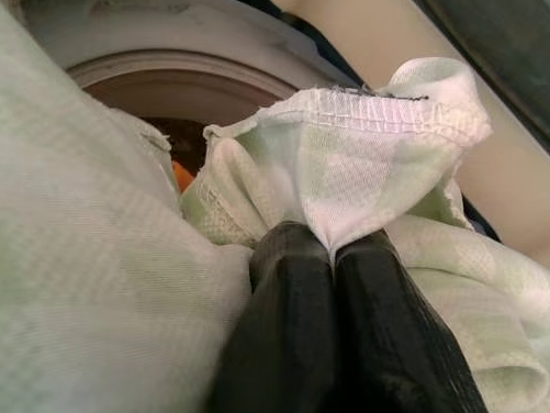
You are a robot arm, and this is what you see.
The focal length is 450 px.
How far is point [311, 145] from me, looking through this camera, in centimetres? 8.3
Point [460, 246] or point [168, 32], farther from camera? point [168, 32]
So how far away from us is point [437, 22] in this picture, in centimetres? 31.2
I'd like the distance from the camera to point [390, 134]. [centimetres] 7.7
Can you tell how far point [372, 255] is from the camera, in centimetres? 7.0
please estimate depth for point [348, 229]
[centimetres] 7.7
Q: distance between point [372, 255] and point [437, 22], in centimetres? 29.7
